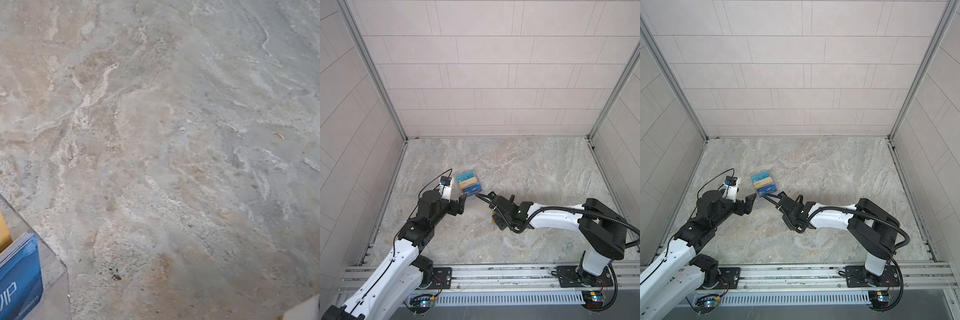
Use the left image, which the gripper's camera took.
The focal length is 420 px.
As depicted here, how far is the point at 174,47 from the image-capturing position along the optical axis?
23.01 inches

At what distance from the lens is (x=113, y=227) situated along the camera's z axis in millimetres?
357

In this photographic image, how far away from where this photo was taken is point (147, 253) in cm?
35.4

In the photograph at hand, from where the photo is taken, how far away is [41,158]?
0.377m

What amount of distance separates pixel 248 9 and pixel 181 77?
0.222m

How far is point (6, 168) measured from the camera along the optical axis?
0.352 m

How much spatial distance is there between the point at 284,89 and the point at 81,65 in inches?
9.47

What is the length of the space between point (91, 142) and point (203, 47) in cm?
24.5

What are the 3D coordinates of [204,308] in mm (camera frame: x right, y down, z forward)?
(31, 105, 342)

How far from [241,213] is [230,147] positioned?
81 millimetres

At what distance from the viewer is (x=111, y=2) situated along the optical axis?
24.21 inches

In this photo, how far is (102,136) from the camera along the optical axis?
1.399 ft

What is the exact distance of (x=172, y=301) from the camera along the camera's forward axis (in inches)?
13.11

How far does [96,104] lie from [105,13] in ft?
0.597

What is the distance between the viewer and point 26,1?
0.548 metres

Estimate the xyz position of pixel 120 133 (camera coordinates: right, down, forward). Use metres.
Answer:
(-0.040, -0.024, 0.440)

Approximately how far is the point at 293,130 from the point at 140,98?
163mm

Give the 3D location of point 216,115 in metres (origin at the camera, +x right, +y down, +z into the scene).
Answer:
(0.050, -0.042, 0.515)
